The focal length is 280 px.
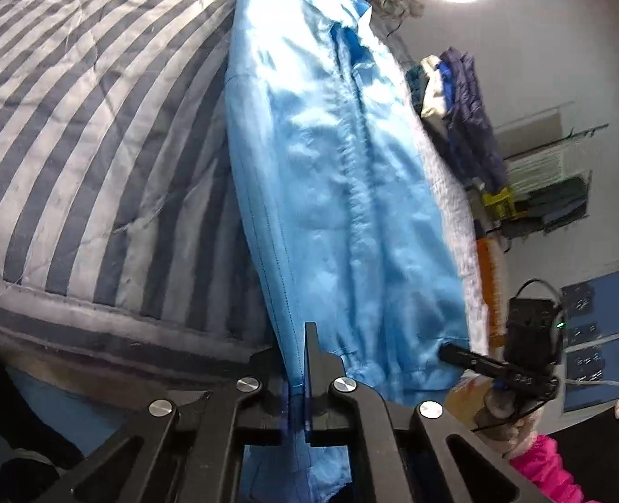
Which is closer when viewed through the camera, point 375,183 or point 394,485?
point 394,485

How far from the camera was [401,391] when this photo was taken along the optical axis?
0.633 feet

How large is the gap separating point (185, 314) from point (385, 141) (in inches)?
9.49

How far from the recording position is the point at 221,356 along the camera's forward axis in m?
0.113

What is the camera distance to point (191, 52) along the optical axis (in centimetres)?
13.3

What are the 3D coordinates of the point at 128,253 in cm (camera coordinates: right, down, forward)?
(-7.2, 0.0, 9.5)

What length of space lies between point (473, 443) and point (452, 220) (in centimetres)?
54.1

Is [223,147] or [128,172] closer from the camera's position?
[128,172]

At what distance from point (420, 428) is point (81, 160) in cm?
15.5

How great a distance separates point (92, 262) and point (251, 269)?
76mm

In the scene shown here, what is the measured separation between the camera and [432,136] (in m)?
0.608

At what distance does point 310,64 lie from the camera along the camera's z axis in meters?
0.232

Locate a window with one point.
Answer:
(599,330)

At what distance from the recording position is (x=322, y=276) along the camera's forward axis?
16.8cm

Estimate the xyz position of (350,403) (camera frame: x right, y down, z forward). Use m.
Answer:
(0.012, 0.043, 0.070)

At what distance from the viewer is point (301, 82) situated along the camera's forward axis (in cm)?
21.0

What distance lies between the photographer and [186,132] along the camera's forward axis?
12.4cm

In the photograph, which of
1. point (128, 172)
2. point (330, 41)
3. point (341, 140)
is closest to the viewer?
point (128, 172)
